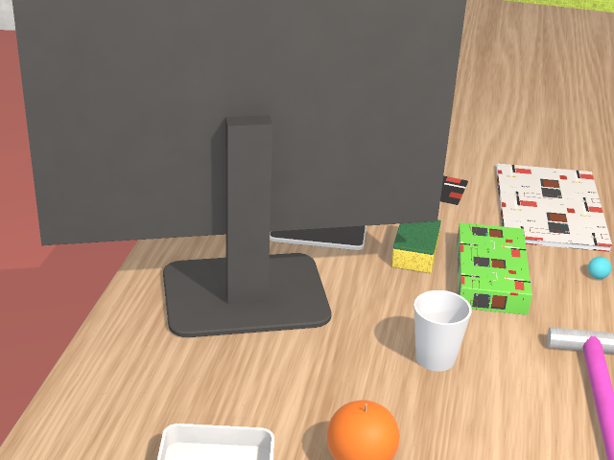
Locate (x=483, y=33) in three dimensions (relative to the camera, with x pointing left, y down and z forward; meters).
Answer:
(-0.402, -0.450, 2.285)

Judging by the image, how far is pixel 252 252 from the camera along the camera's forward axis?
1.32 m

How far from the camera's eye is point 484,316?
1.38m

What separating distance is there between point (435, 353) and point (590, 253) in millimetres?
399

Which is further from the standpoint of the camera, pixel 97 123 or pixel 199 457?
pixel 97 123

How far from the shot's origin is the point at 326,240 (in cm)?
151.1

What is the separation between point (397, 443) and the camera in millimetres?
1104

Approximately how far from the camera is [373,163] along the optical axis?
1313mm

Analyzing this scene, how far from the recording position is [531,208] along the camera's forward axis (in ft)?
5.29

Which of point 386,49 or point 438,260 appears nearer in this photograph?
point 386,49

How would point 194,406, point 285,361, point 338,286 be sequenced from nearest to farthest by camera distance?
point 194,406 → point 285,361 → point 338,286

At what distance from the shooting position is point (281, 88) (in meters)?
1.23

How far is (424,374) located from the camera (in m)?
1.27

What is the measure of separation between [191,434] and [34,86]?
17.49 inches

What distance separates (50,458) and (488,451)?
1.638 ft

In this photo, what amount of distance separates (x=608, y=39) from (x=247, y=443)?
5.001ft

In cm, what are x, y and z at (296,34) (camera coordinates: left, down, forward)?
(1.2, -23.3, 119.7)
